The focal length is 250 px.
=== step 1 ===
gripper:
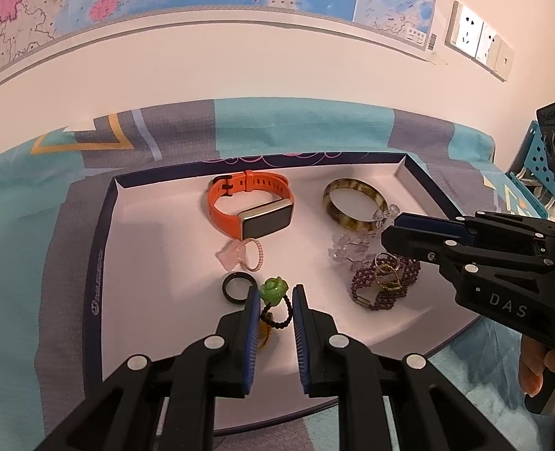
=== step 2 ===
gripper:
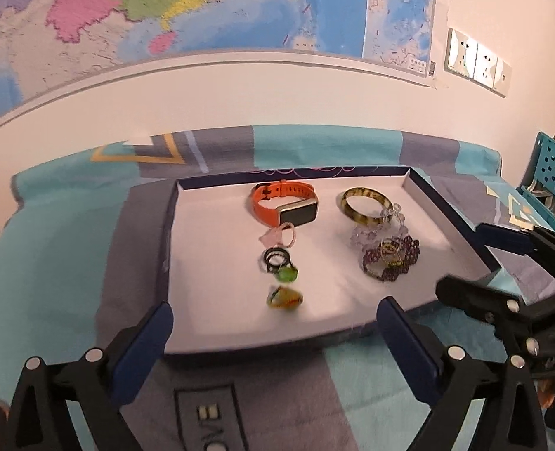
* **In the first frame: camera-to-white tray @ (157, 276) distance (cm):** 15
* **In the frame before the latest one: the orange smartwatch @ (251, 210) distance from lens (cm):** 17
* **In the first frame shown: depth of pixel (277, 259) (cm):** 18
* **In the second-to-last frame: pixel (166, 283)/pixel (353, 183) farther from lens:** pixel (353, 183)
